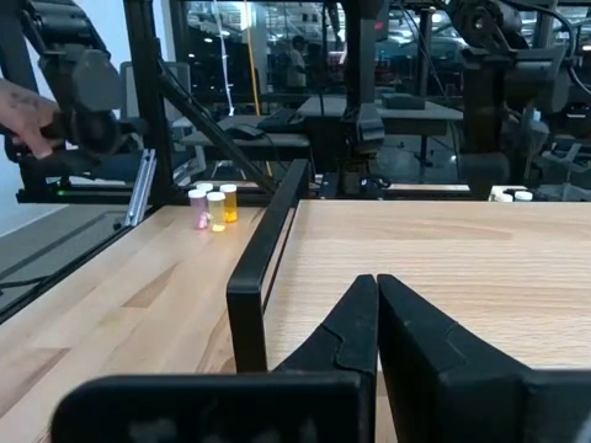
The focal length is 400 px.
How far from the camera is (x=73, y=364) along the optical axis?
373 millimetres

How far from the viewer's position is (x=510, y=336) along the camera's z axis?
0.488ft

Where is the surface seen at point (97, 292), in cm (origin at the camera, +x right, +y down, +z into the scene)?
(-22.7, 8.2, 49.2)

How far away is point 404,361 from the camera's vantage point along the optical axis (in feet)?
0.24

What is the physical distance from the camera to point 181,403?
36 mm

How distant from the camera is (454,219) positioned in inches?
10.59

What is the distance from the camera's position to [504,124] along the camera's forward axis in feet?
1.75

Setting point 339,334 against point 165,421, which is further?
point 339,334

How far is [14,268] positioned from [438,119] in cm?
261.1

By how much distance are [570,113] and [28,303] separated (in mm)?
2500

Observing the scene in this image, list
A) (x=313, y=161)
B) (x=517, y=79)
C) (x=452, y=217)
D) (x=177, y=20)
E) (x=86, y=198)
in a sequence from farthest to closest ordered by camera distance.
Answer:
(x=177, y=20) → (x=313, y=161) → (x=86, y=198) → (x=517, y=79) → (x=452, y=217)

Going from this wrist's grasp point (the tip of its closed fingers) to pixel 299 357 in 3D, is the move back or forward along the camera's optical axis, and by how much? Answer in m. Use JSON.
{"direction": "back", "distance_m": 0.045}

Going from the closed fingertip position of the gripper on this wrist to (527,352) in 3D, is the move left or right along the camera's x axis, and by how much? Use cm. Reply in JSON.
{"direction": "right", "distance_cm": 6.5}

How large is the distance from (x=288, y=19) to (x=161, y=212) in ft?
10.76

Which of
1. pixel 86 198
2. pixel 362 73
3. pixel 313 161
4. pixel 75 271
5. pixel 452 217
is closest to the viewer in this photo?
pixel 452 217

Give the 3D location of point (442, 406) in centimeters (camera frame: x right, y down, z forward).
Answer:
(2.1, 2.6, 5.4)

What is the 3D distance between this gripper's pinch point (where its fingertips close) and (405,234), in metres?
0.15

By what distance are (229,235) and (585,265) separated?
514 millimetres

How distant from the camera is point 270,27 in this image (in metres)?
3.52

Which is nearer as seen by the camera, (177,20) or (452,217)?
(452,217)

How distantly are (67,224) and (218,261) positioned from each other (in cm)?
307.1

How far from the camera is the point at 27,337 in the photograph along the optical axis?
41.3cm

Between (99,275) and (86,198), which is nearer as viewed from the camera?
(99,275)

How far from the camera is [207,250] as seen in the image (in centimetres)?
59.5

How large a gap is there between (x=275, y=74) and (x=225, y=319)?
3.52m

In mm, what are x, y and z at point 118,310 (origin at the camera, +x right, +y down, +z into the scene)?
(-188, 96, 452)

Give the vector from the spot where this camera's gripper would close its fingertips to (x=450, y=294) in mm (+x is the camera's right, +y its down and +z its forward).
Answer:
(49, 16, 72)
